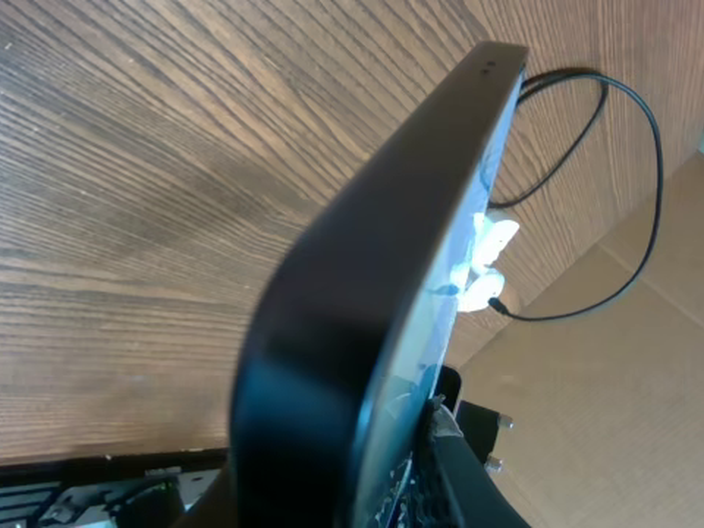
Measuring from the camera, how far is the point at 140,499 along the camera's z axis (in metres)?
0.447

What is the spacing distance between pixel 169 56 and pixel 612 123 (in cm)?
51.1

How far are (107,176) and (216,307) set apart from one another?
15.2cm

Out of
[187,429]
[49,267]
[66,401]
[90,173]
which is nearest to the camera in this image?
[90,173]

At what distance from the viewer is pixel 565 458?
0.769m

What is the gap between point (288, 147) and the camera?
0.309 metres

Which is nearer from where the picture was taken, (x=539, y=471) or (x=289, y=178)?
(x=289, y=178)

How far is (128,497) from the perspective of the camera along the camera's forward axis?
1.458 feet

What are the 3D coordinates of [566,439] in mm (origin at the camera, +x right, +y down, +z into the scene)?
(345, 282, 775)

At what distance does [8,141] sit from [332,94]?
179 mm

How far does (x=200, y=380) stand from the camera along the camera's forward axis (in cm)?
43.7

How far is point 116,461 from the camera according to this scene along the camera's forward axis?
1.447ft

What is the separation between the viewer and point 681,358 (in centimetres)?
73.0

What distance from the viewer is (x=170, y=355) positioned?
1.273 ft

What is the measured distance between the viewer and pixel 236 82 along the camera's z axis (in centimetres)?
25.9

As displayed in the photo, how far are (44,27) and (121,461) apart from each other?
39.4 cm

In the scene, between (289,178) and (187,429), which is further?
(187,429)

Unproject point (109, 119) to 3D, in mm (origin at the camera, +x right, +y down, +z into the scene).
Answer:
(-122, -72, 233)

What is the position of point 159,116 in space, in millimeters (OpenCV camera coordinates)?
(-102, -78, 247)

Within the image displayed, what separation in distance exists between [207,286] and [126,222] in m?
0.092

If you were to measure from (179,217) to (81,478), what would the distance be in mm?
273

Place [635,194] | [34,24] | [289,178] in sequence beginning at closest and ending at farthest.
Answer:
[34,24] → [289,178] → [635,194]

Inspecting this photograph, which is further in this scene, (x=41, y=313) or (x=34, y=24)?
(x=41, y=313)
